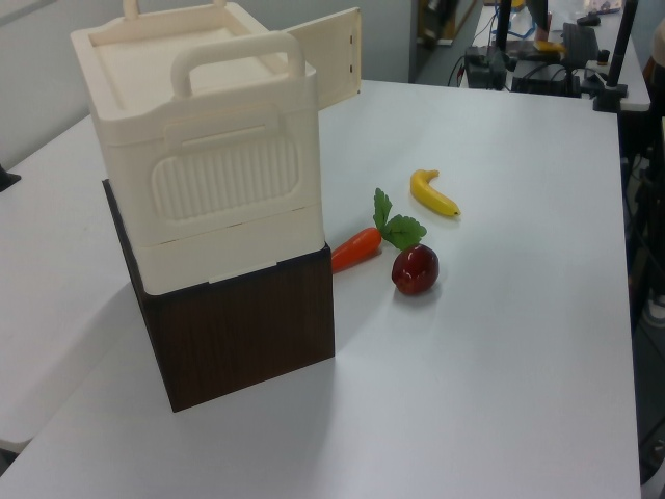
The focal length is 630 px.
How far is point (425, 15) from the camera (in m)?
1.00
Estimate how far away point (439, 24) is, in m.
1.02
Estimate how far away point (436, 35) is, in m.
1.06
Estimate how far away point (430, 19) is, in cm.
101.0
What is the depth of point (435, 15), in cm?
98.8
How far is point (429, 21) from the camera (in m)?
1.01
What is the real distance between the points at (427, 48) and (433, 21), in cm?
8.1
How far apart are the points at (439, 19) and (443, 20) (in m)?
0.03
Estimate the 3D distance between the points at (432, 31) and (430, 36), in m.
0.01
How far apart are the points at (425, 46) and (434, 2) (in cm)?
9.7
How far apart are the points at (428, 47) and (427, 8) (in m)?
0.10
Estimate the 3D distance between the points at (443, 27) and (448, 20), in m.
0.02
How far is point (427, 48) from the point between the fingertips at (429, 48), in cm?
0.8
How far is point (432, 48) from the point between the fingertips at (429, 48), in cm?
1.2
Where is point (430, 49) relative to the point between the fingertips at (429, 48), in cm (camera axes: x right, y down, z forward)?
0.0, 0.6, -1.3
